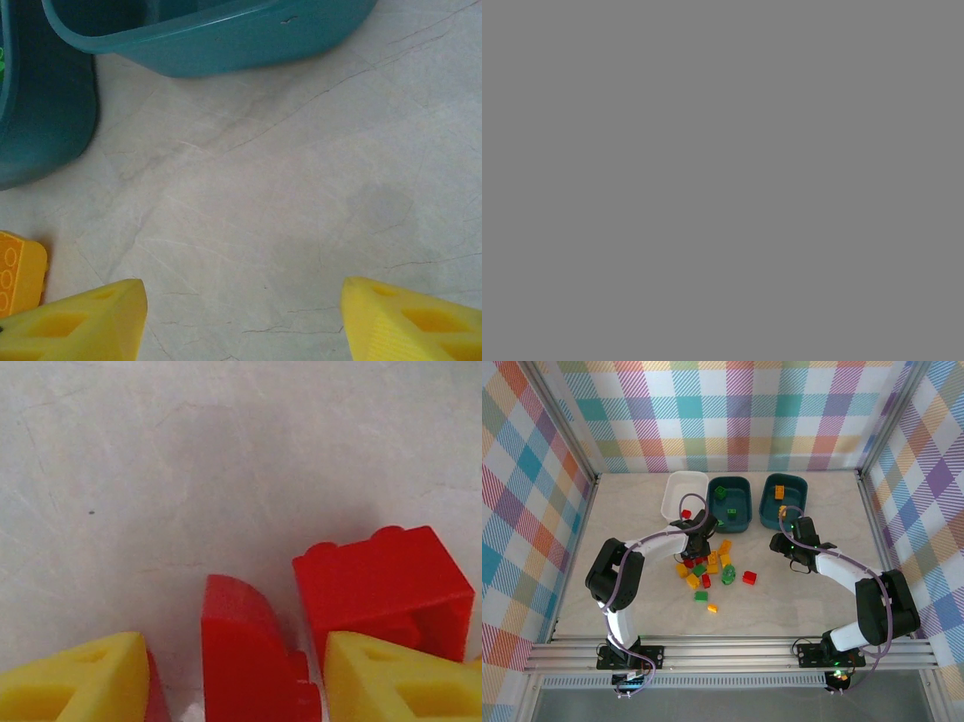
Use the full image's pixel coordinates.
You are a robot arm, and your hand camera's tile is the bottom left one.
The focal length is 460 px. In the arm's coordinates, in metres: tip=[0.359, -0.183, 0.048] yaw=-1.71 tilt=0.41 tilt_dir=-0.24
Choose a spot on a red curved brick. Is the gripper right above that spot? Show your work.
Red curved brick: pixel (254, 662)
Where the gripper would land: (233, 656)
Gap right in the image ~ 0.003 m
Gap up in the image ~ -0.001 m
Image right, in the arm's axes = (cos(yaw), sin(yaw)) = (cos(-1.71), sin(-1.71)) = (-0.139, -0.990)
Image up, in the arm's axes = (-sin(yaw), cos(yaw)) = (0.990, -0.139)
Move = gap right * image right + gap up * image up = 0.003 * (-0.139, -0.990) + (-0.001) * (0.990, -0.139) = (-0.001, -0.003) m
Target = tip + move = (0.359, -0.183) + (-0.001, -0.003) = (0.358, -0.186) m
Length of the move = sqrt((-0.001)**2 + (-0.003)**2) = 0.003 m
Lined up (within 0.02 m)? 0.003 < 0.02, so yes
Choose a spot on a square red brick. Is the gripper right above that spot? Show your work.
Square red brick: pixel (383, 587)
Where the gripper would land: (233, 656)
Gap right in the image ~ 0.030 m
Gap up in the image ~ 0.014 m
Image right, in the arm's axes = (cos(yaw), sin(yaw)) = (cos(-1.71), sin(-1.71)) = (-0.139, -0.990)
Image up, in the arm's axes = (-sin(yaw), cos(yaw)) = (0.990, -0.139)
Move = gap right * image right + gap up * image up = 0.030 * (-0.139, -0.990) + 0.014 * (0.990, -0.139) = (0.010, -0.032) m
Target = tip + move = (0.359, -0.183) + (0.010, -0.032) = (0.369, -0.215) m
Length of the move = sqrt(0.010**2 + (-0.032)**2) = 0.034 m
Lined up (within 0.02 m)? 0.034 >= 0.02, so no
